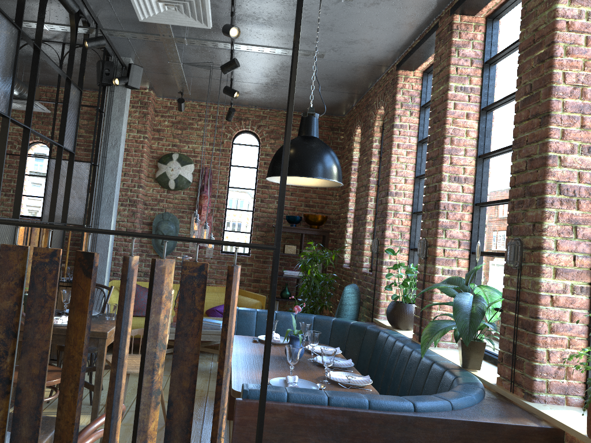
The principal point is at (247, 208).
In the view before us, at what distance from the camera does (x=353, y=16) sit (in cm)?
413

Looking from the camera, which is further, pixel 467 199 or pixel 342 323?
pixel 342 323

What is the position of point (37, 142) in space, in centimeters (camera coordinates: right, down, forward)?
(-294, -93, 715)

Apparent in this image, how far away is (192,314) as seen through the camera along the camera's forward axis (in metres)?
1.14

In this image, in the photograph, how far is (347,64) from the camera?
206 inches

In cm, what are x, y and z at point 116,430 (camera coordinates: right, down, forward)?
(-29, 49, 113)

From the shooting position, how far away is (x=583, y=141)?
2.40 meters

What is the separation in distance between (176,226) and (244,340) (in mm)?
3292

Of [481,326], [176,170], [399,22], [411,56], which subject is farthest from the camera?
[176,170]

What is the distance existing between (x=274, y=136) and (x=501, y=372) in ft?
16.5

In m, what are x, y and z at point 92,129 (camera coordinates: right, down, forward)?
(-2.17, -1.10, 7.10)

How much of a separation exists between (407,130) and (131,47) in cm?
294

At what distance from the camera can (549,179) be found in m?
2.39

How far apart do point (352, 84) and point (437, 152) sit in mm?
2356

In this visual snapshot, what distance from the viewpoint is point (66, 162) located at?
5307mm

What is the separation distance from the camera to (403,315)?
163 inches

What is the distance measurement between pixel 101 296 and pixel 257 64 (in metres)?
3.00

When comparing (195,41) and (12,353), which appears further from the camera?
(195,41)

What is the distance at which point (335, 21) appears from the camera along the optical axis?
4257 mm

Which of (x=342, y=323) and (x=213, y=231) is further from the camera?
(x=213, y=231)

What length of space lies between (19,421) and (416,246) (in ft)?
13.7

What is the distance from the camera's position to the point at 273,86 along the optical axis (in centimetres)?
620

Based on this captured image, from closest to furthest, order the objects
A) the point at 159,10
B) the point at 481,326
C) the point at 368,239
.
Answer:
the point at 481,326, the point at 159,10, the point at 368,239
